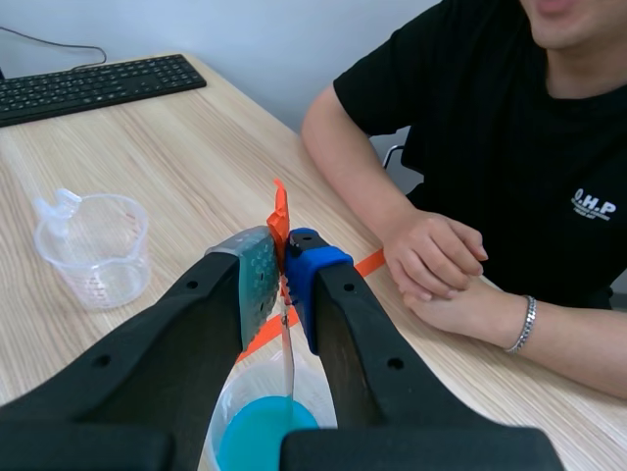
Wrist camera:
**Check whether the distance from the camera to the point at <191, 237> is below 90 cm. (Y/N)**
Y

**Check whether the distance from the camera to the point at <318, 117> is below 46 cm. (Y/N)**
N

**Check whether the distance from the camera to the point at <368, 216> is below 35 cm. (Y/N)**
N

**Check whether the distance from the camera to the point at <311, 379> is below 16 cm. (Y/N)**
N

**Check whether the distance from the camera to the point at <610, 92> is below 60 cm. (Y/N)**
Y

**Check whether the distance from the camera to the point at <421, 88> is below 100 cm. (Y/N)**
Y

